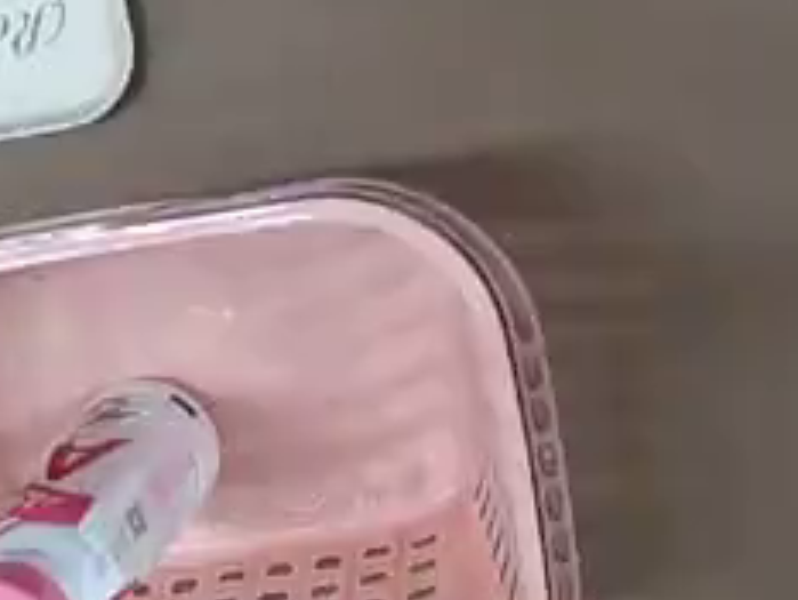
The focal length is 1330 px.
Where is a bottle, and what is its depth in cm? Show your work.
Location: (128, 481)
Edge pixels: (18, 494), (131, 583)
Apparent span = sqrt((131 - 18)^2 + (583 - 494)^2) = 144 px
Real span: about 4.9 cm
Distance from the camera = focal length * real span / apparent span = 1330 * 4.9 / 144 = 45.3 cm
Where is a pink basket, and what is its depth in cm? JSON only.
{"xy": [371, 594], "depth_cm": 55.1}
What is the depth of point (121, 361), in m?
0.600
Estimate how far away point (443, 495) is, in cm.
60.3
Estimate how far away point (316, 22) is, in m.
0.577
